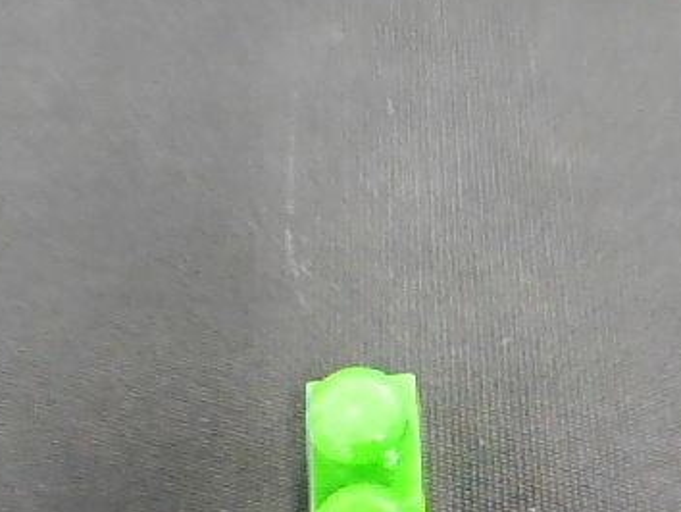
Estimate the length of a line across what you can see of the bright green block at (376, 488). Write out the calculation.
Actual size: about 3.1 cm
Edges: (310, 490), (421, 487)
Apparent size = sqrt((421 - 310)^2 + (490 - 487)^2) = 111 px
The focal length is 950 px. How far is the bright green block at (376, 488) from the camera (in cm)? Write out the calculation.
Distance from the camera = focal length * actual size / apparent size = 950 * 3.1 / 111 = 26.5 cm
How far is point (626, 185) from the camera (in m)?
0.334
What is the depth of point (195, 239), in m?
0.327
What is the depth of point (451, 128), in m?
0.344
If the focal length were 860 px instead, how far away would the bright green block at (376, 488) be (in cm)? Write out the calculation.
Distance from the camera = focal length * actual size / apparent size = 860 * 3.1 / 111 = 24.0 cm
